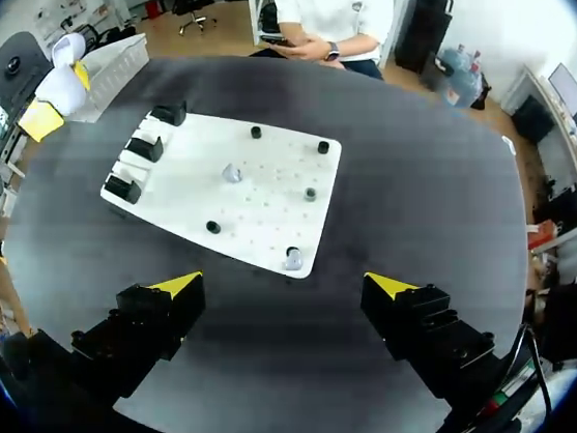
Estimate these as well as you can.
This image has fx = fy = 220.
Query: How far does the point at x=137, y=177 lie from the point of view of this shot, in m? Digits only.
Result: 0.231
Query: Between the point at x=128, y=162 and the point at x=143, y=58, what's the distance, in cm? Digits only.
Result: 33.2
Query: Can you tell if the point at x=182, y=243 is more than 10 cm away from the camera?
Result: Yes.
